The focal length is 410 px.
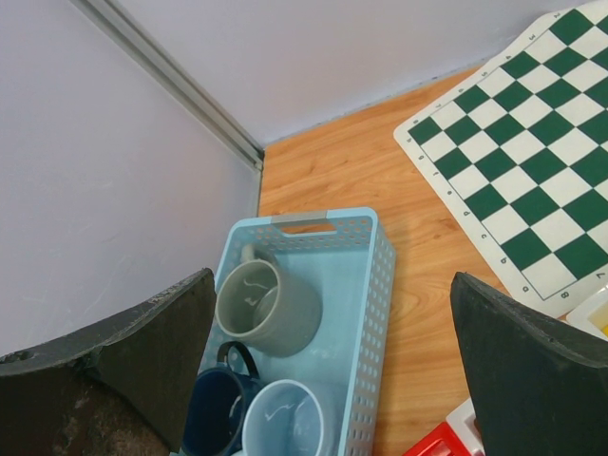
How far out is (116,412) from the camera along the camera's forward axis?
8.3 centimetres

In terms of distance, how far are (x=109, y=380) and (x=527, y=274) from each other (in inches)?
16.23

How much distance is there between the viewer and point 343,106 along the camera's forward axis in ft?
2.17

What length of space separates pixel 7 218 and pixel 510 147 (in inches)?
20.94

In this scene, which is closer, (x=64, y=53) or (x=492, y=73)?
(x=64, y=53)

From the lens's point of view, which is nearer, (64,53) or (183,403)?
(183,403)

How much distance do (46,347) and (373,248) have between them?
349mm

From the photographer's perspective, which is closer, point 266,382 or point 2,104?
point 2,104

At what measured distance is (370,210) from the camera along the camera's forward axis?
43.6cm

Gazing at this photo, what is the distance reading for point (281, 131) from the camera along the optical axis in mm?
715

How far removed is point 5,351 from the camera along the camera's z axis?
0.37m

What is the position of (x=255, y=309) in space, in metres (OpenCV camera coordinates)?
(-0.060, 0.101, 0.515)

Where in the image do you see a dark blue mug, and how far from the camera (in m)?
[217, 413], 0.460 m

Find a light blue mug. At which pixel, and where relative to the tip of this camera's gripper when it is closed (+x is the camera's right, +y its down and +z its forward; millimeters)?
(288, 423), offset (-27, 187, 283)

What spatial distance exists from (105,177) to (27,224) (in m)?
0.11

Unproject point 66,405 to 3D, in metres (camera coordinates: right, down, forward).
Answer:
(-0.038, 0.028, 0.068)

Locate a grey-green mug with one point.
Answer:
(269, 309)

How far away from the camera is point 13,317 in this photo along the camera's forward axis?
380 mm

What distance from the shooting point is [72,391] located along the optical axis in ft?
0.23

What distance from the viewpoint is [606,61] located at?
455 millimetres

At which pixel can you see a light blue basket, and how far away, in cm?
(383, 285), 44.4 cm
